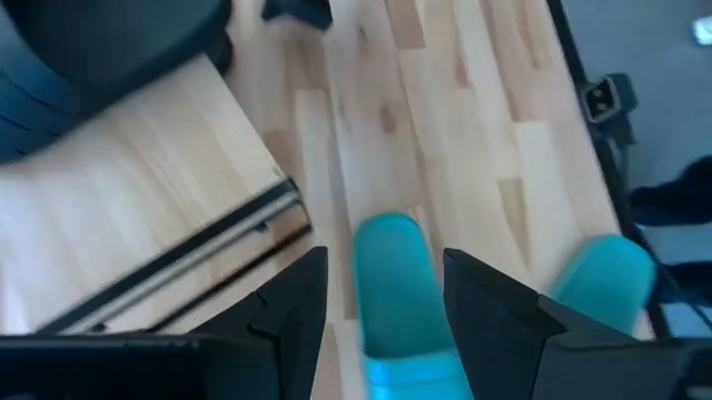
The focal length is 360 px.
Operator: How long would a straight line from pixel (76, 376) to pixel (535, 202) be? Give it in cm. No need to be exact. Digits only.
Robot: 46
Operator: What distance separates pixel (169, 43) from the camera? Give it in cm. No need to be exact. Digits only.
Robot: 27
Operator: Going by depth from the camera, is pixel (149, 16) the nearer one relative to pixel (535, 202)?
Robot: Yes
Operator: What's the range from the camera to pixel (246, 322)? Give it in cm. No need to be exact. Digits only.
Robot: 6
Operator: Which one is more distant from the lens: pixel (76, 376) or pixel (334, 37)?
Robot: pixel (334, 37)
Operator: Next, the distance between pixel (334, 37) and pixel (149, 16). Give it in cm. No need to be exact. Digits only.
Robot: 25
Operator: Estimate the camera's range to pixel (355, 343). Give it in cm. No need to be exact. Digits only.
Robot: 38
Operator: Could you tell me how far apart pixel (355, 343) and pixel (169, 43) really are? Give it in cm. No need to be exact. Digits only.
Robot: 32
